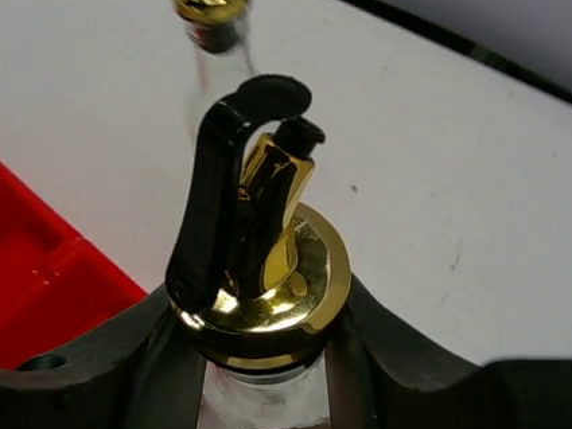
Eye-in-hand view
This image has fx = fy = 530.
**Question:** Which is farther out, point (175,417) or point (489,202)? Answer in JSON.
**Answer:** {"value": "point (489,202)"}

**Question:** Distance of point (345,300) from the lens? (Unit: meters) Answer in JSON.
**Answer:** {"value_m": 0.105}

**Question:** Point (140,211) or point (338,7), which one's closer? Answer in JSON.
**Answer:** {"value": "point (140,211)"}

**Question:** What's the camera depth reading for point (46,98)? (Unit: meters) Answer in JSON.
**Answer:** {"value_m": 0.563}

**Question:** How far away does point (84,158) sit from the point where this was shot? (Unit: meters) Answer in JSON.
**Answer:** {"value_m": 0.519}

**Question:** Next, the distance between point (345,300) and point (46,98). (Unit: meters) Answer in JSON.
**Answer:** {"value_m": 0.549}

